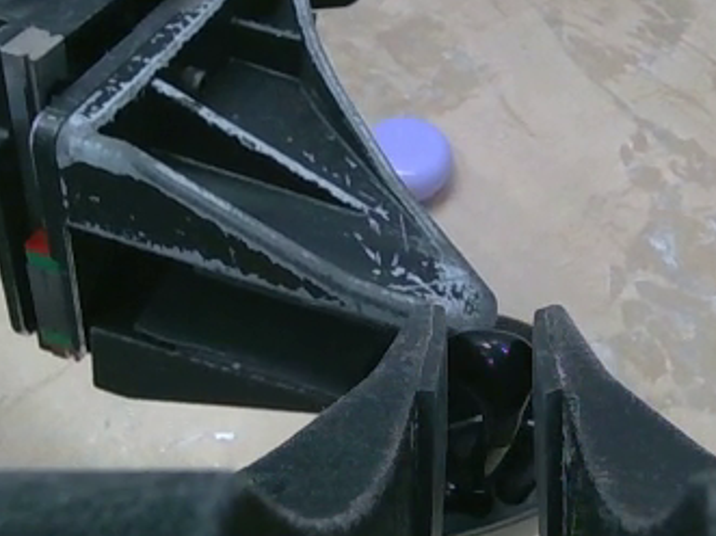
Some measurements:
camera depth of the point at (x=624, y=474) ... 2.9 inches
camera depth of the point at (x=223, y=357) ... 7.0 inches
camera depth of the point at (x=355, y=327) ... 7.0 inches
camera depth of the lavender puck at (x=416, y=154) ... 16.8 inches
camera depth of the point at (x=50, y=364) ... 15.7 inches
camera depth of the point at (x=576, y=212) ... 17.0 inches
